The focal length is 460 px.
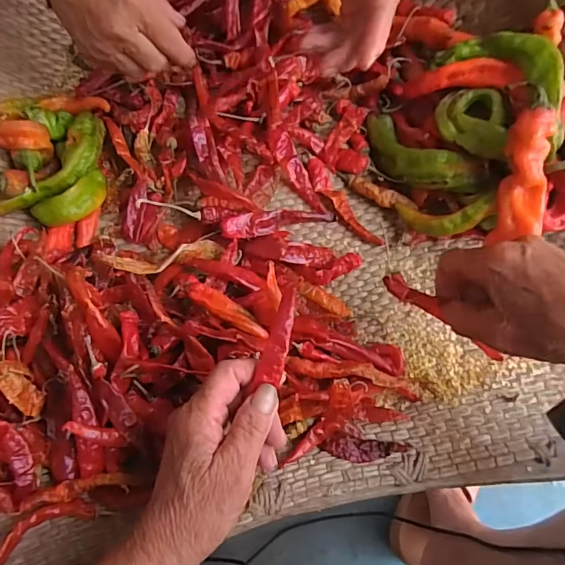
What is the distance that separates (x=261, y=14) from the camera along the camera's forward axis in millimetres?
485

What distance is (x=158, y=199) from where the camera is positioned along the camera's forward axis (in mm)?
421

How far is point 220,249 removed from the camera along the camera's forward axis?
406 mm

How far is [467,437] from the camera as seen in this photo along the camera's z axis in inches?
15.12

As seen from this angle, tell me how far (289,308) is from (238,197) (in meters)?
0.144

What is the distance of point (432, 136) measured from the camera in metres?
0.439

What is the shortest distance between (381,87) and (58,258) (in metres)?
0.348

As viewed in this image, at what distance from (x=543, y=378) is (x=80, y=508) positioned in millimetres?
385

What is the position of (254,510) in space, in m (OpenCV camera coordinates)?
(-0.021, 0.166, 0.326)

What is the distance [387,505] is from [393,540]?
0.047 metres

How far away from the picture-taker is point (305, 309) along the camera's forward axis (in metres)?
0.409

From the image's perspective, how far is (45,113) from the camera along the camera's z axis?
15.83 inches

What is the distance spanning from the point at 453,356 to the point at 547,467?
0.108 metres

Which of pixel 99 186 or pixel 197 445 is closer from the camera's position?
pixel 197 445

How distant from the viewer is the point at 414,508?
68.7cm

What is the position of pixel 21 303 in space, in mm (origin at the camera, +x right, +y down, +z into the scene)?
(-194, 16, 320)

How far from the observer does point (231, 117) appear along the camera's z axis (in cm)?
44.6

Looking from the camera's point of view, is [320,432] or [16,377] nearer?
[16,377]

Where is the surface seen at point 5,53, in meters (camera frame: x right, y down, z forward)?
(-0.272, -0.224, 0.428)

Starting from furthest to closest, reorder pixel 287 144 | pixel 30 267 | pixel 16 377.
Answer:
pixel 287 144 > pixel 30 267 > pixel 16 377

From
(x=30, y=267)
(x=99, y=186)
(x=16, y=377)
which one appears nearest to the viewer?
(x=16, y=377)

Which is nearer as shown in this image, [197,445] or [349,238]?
[197,445]

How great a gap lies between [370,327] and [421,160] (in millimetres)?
153
